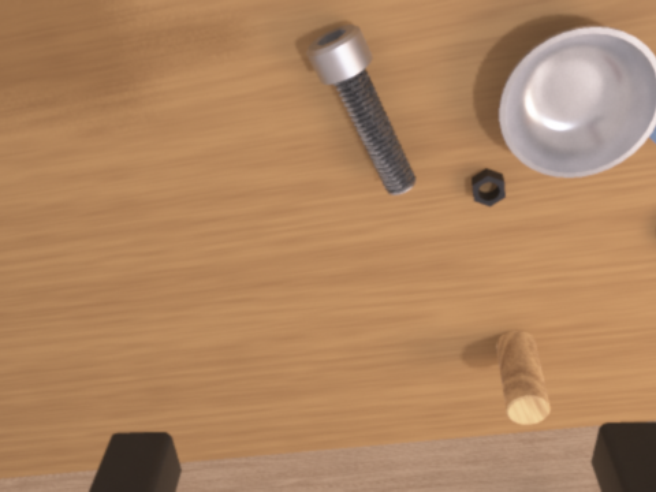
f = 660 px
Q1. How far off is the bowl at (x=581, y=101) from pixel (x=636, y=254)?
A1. 12.2 centimetres

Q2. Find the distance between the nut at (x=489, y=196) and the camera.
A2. 40.2 centimetres

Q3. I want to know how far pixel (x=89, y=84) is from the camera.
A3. 39.1 centimetres

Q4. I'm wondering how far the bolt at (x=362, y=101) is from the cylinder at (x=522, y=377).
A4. 21.5 centimetres

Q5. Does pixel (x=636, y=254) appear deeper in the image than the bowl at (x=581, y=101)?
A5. yep

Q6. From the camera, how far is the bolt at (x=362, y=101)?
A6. 35.3 centimetres

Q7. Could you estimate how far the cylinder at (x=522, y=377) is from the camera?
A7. 43.3 centimetres

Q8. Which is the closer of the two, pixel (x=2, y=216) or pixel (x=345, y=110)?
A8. pixel (x=345, y=110)

